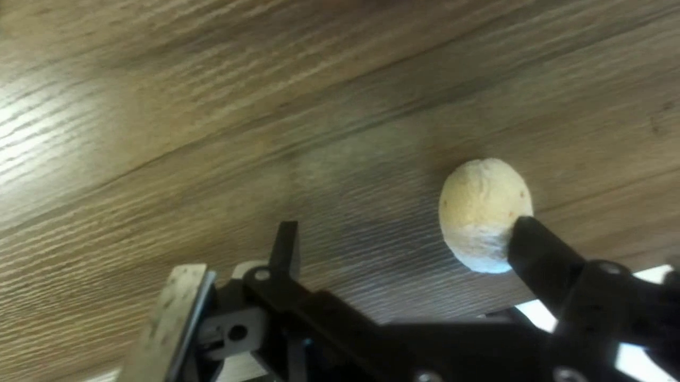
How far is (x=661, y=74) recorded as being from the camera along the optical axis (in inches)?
6.05

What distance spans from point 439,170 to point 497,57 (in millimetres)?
52

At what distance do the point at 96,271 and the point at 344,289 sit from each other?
0.422 feet

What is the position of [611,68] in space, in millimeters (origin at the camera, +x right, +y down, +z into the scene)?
(105, -48, 151)

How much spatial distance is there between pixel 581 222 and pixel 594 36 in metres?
0.09

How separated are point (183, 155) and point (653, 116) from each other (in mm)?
198

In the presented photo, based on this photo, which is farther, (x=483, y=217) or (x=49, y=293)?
(x=49, y=293)

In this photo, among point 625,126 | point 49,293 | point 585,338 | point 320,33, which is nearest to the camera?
point 585,338

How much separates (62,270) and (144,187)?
0.239 feet

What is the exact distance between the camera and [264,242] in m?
0.19

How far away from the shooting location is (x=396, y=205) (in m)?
0.18

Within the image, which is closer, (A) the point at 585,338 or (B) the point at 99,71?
(A) the point at 585,338

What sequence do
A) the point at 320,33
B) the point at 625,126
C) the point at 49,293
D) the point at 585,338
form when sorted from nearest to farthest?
the point at 585,338 → the point at 320,33 → the point at 625,126 → the point at 49,293

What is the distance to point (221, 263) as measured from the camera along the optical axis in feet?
0.66

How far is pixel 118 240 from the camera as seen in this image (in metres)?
0.19

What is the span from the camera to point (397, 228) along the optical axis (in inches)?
7.59

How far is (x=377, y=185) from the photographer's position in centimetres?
17.7

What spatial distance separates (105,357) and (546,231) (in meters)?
0.26

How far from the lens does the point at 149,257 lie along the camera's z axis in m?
0.20

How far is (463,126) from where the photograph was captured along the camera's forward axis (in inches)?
6.40

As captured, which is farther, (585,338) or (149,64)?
(149,64)

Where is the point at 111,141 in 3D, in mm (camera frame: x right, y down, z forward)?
(-93, -21, 159)

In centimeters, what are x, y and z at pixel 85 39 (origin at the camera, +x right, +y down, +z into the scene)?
(-8.9, -5.4, 13.7)
